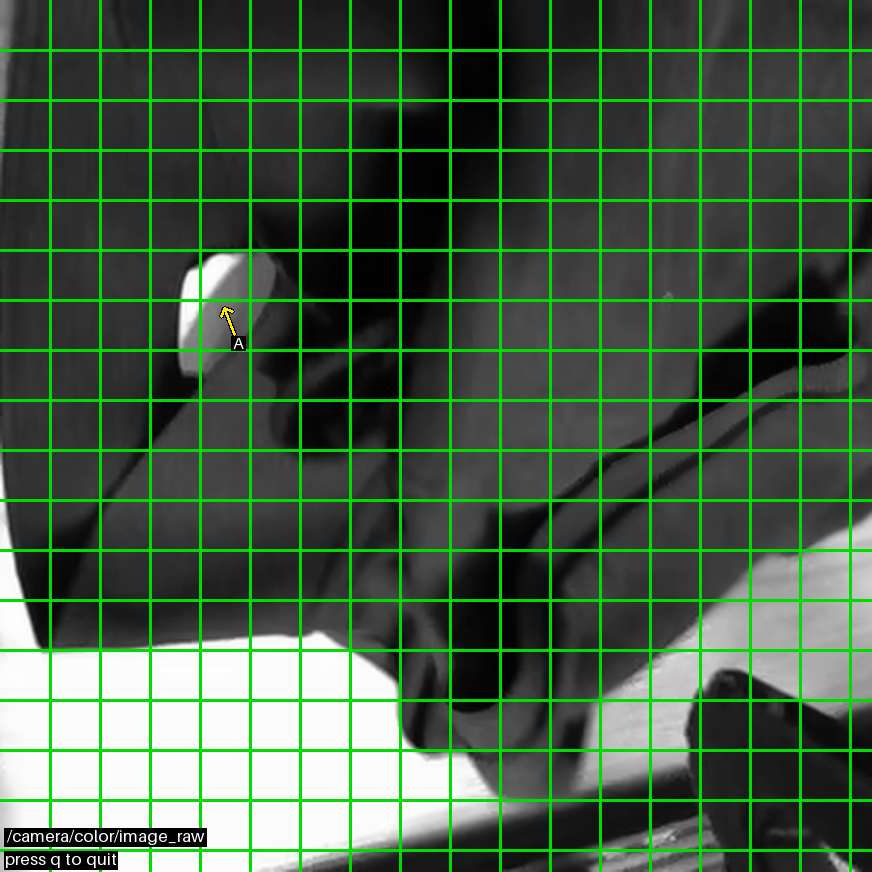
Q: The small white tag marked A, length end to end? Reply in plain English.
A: Approximately 0.030 metres.
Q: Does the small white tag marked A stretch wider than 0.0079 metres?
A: Yes.
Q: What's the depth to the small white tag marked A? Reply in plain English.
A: 0.182 metres.
